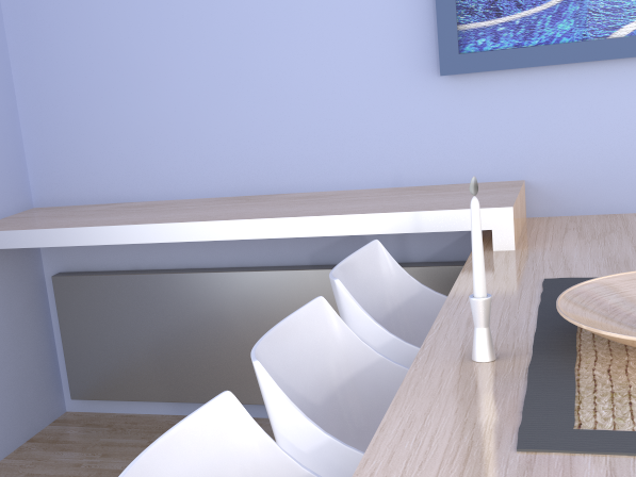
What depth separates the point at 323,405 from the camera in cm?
203

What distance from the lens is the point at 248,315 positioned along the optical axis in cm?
334

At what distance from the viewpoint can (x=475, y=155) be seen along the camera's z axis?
309cm

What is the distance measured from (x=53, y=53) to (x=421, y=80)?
135 cm

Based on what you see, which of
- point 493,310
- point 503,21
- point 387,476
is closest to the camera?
point 387,476

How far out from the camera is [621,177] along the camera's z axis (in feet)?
9.80

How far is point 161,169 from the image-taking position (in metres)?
3.40

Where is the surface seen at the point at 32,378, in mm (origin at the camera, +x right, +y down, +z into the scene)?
(-1088, 534, 3522)

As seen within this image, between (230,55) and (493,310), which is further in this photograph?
(230,55)

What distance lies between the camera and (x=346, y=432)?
2075 millimetres

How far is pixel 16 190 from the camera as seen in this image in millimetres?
3473

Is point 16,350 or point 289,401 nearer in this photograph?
point 289,401

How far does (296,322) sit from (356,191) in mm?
1238

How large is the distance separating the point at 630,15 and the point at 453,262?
0.91 meters

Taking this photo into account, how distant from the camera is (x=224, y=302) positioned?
3.36 m

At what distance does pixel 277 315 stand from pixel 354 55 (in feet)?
3.03

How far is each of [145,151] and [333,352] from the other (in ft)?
5.20

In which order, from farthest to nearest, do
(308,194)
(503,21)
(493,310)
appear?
1. (308,194)
2. (503,21)
3. (493,310)

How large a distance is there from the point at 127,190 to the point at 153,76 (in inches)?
17.0

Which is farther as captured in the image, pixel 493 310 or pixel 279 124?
pixel 279 124

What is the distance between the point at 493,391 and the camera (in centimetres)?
164

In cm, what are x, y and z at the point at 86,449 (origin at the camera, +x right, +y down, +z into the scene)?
(-83, 76, 334)

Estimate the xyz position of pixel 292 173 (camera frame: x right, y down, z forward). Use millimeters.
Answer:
(-90, -225, 3268)
